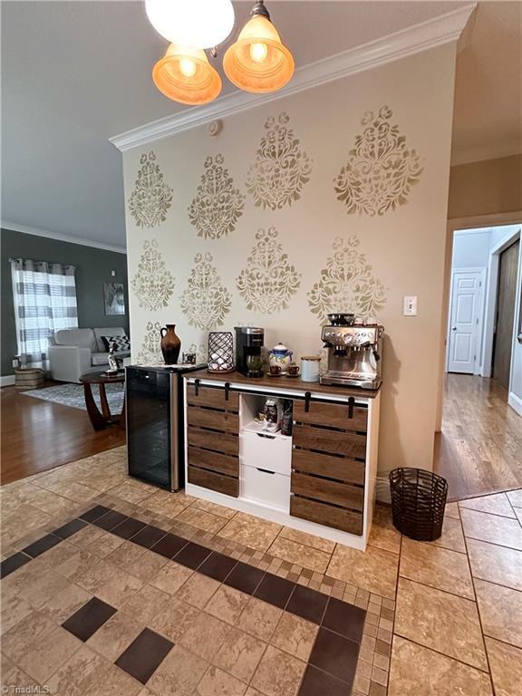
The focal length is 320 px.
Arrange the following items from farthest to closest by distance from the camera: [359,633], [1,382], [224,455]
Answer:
[1,382] > [224,455] > [359,633]

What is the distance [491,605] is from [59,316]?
6.99m

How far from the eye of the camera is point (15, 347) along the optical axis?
564 centimetres

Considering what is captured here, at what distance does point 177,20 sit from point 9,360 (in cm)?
626

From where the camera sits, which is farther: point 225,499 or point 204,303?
point 204,303

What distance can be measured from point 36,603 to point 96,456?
153 centimetres

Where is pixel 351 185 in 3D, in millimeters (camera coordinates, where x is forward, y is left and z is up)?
(2047, -571, 1030)

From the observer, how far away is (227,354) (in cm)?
224

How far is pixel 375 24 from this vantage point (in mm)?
1734

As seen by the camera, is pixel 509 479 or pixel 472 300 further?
pixel 472 300

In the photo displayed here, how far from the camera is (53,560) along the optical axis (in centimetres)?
162

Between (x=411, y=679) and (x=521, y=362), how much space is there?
4051 mm

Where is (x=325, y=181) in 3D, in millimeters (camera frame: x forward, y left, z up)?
(2117, -425, 1090)

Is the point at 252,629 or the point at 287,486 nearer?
the point at 252,629

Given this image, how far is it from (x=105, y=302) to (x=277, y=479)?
21.4 ft

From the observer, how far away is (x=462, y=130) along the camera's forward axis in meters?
2.66

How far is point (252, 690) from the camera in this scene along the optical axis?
1.07m

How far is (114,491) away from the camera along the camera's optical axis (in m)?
2.27

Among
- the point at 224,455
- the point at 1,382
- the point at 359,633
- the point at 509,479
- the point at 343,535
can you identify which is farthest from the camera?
the point at 1,382

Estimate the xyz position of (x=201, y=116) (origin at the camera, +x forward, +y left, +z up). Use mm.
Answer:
(2479, 455, 1776)

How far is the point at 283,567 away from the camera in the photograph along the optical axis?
1.59 metres

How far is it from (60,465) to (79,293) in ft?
15.9

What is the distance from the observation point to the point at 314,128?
2.13 meters
